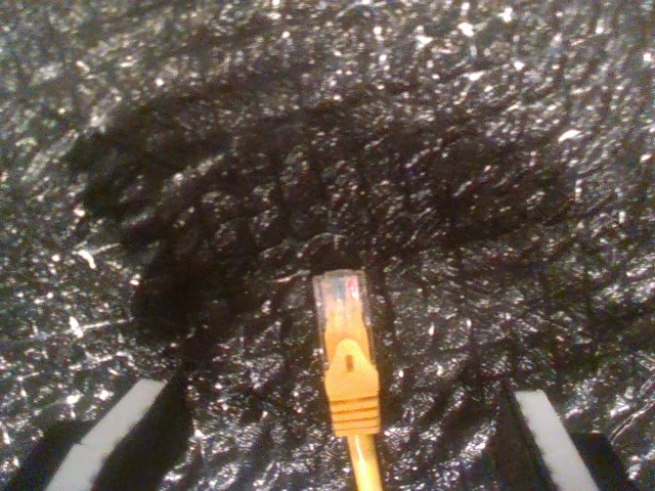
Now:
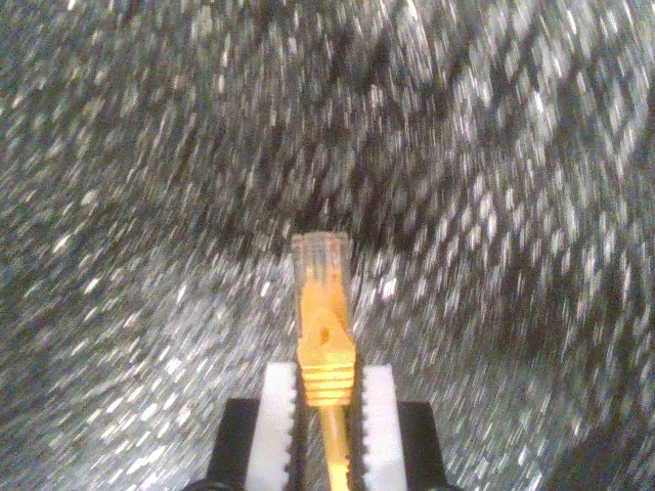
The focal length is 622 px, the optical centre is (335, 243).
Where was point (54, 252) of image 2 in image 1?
out of view
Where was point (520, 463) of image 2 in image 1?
out of view
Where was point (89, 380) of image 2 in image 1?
out of view
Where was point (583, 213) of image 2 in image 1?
out of view
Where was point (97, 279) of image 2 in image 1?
out of view
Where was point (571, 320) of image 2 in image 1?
out of view
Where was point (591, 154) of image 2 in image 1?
out of view
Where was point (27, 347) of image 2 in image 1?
out of view
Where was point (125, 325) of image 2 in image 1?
out of view
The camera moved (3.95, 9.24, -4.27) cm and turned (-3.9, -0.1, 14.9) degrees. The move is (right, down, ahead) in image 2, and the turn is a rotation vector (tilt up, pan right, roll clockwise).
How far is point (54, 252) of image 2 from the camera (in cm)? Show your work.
In image 1: out of view, so can't triangulate
Estimated depth ~ 21.1 cm
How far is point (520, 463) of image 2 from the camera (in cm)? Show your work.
In image 1: out of view, so can't triangulate
Estimated depth ~ 26.7 cm
